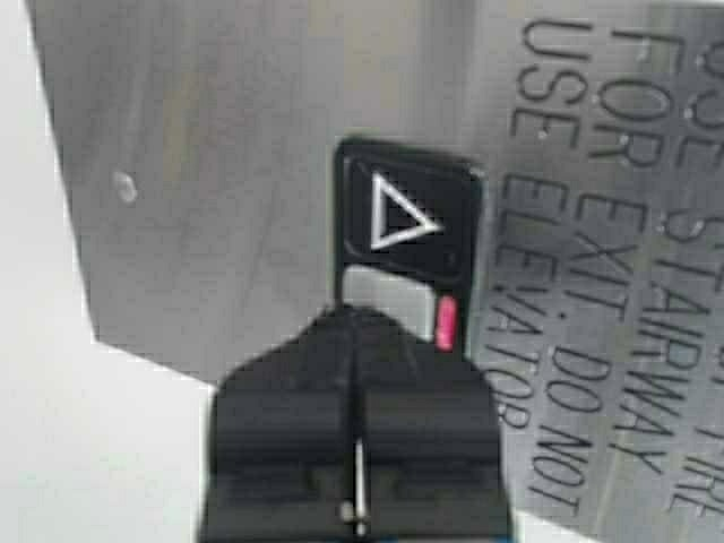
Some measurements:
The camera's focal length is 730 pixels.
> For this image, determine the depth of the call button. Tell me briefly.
Somewhere near 16.8 centimeters.
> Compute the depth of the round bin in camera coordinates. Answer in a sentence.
I'd need a view that shows the round bin, and this one doesn't.
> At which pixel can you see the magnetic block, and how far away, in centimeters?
This photo doesn't show any magnetic block.
